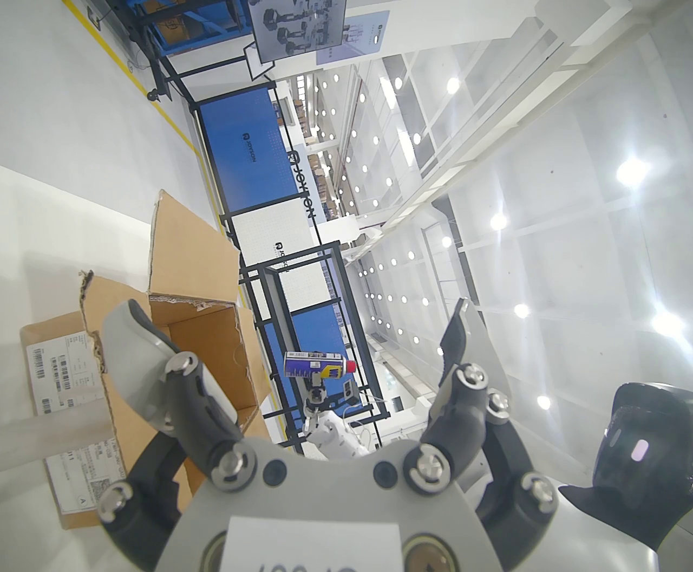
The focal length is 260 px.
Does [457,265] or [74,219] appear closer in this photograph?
[74,219]

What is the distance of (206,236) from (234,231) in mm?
3097

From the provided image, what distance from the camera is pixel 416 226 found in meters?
6.255

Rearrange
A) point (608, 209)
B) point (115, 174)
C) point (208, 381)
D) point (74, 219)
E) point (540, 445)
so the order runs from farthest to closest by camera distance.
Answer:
1. point (540, 445)
2. point (608, 209)
3. point (115, 174)
4. point (74, 219)
5. point (208, 381)

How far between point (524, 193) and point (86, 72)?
18.606 feet

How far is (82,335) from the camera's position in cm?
25.3

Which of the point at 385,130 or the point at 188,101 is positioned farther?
the point at 385,130

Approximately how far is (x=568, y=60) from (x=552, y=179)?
1656mm

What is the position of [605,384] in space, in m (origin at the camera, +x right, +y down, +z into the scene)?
(4.246, 1.437, 3.693)

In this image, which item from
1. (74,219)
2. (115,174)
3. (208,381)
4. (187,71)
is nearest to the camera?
(208,381)

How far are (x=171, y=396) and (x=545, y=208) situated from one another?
18.351 feet

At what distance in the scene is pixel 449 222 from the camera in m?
5.577

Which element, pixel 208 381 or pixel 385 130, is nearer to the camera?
pixel 208 381

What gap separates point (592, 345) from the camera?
12.562 ft

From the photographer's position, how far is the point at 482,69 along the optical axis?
3835mm

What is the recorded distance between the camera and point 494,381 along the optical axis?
0.085m

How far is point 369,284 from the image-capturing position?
283.15 inches

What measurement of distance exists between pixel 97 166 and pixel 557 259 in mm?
5710

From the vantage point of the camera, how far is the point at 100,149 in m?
1.363

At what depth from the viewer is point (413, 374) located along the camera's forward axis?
6.802m

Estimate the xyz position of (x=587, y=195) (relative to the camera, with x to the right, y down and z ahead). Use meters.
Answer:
(3.877, -1.446, 3.668)

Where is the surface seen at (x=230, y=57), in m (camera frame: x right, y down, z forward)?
(-1.119, -2.609, 2.735)

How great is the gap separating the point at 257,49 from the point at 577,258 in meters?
5.116
